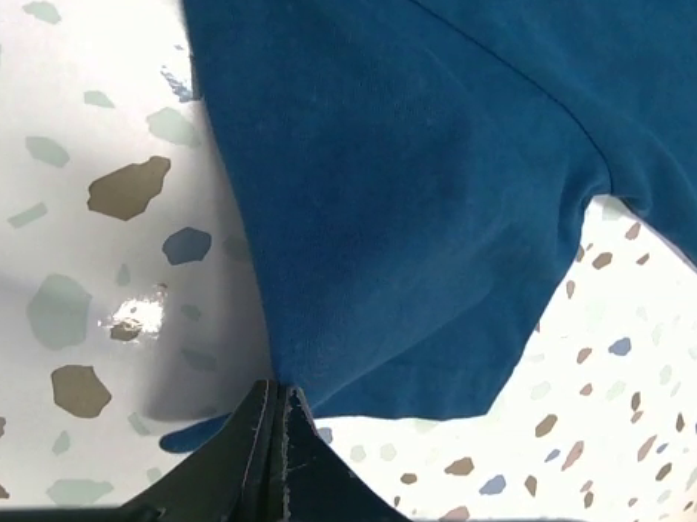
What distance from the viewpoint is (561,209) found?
25.4 cm

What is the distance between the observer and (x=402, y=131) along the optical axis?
199 millimetres

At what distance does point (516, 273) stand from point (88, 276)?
17.1 centimetres

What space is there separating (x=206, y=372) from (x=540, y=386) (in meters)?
0.18

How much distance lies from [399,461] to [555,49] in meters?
0.18

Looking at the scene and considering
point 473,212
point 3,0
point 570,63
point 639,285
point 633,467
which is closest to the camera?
point 3,0

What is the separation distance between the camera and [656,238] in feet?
1.01

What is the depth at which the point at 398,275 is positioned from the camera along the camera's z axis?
0.680 feet

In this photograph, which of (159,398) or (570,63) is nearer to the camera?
(159,398)

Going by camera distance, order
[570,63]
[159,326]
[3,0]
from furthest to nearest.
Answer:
[570,63]
[159,326]
[3,0]

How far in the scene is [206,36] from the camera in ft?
0.55

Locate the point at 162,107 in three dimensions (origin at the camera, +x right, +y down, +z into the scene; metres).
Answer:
(-0.054, -0.044, 0.167)

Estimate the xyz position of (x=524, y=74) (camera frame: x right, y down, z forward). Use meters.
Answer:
(0.066, -0.070, 0.227)

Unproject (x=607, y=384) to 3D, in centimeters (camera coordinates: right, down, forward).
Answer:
(14.3, 6.9, 32.5)

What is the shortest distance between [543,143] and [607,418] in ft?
0.60

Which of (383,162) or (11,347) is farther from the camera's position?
(383,162)

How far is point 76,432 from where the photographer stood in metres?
0.18

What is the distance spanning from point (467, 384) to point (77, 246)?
0.17 meters

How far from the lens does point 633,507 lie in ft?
1.26

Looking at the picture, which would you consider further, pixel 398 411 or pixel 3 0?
pixel 398 411

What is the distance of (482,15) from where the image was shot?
0.21 metres

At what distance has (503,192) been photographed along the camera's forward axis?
0.736 feet

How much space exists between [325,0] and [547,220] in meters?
0.13
